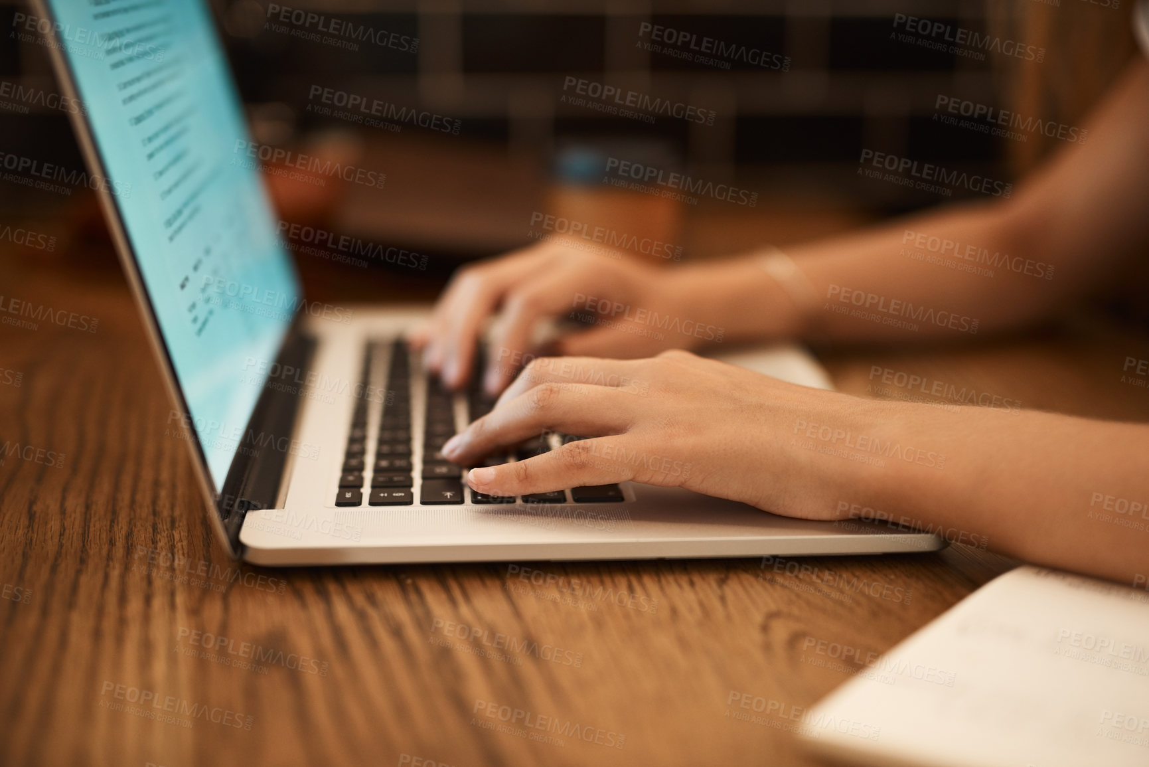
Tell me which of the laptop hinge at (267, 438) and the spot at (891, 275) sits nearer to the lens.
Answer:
laptop hinge at (267, 438)
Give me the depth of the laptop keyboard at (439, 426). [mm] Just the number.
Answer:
501
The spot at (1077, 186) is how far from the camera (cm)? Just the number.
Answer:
62.9
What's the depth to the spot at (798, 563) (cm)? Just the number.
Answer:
41.2
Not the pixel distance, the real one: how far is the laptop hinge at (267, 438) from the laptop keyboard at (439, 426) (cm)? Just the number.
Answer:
6.9
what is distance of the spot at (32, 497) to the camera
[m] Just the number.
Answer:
0.463
